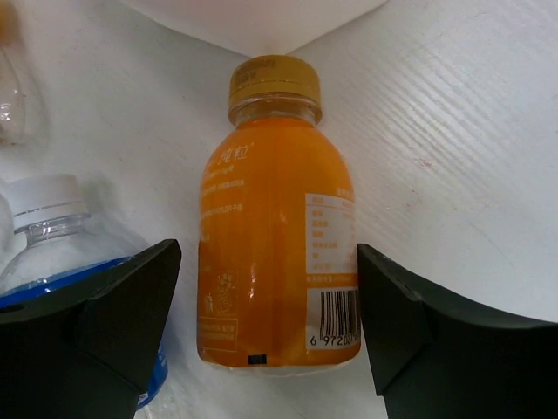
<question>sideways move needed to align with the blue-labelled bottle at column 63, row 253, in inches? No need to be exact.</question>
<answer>left by 4</answer>
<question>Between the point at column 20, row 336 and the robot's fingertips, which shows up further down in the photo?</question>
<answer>the point at column 20, row 336</answer>
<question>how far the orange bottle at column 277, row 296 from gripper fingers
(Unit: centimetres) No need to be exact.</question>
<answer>4</answer>
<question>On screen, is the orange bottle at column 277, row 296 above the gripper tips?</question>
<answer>no</answer>
